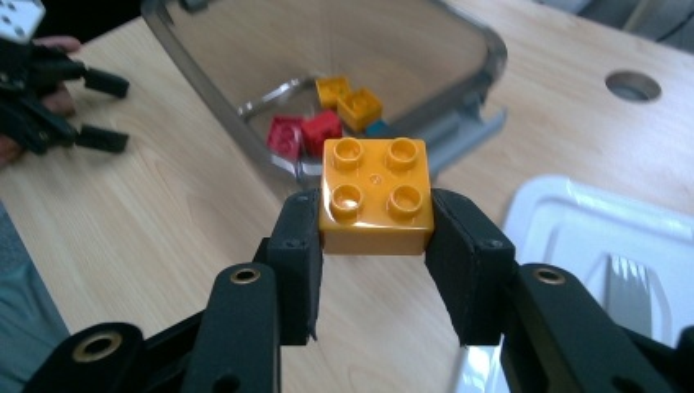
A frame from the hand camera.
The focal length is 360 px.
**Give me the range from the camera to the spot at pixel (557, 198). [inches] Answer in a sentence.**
The z-distance from the camera to the spot at pixel (557, 198) is 11.1 in.

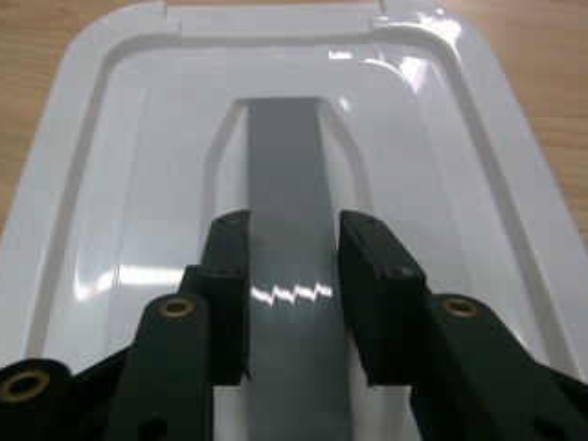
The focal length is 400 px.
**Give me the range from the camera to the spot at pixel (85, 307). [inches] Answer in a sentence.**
The z-distance from the camera to the spot at pixel (85, 307) is 4.6 in.

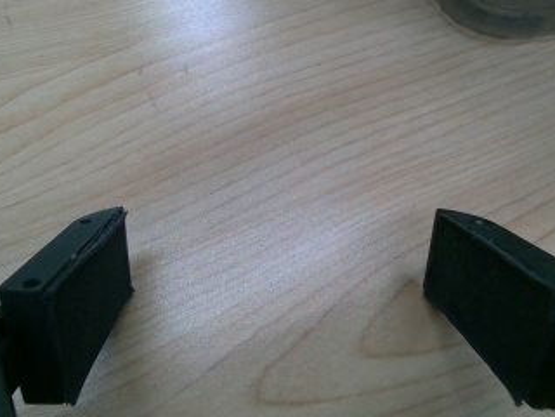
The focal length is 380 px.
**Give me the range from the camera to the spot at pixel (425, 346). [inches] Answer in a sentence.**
The z-distance from the camera to the spot at pixel (425, 346) is 3.8 in.

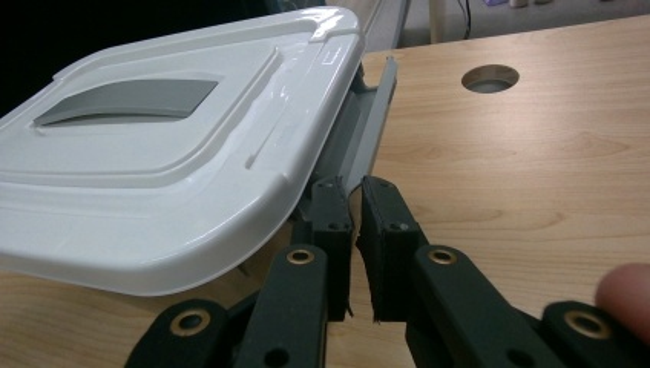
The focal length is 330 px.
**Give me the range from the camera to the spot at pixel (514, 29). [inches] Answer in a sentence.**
The z-distance from the camera to the spot at pixel (514, 29) is 61.4 in.

